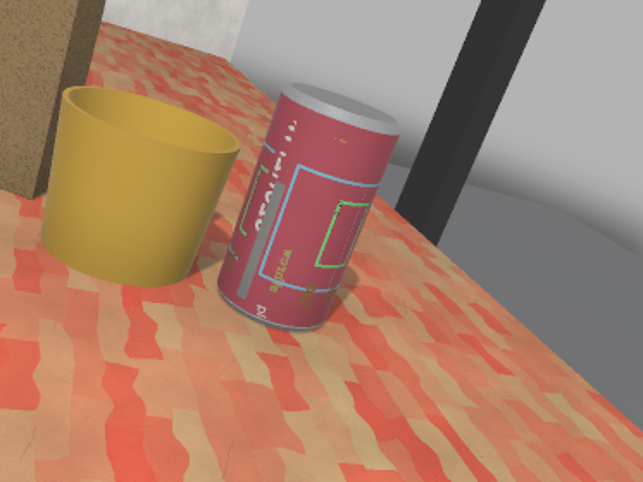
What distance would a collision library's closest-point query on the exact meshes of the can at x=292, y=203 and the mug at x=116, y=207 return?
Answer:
11 mm
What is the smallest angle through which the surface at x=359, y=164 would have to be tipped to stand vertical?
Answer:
0°
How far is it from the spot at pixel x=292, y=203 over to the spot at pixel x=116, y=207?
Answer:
87 mm
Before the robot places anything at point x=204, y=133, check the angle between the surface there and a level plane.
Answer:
85°
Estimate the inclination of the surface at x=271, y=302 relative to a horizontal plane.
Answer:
90°
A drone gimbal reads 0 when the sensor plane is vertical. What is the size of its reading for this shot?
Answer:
18°
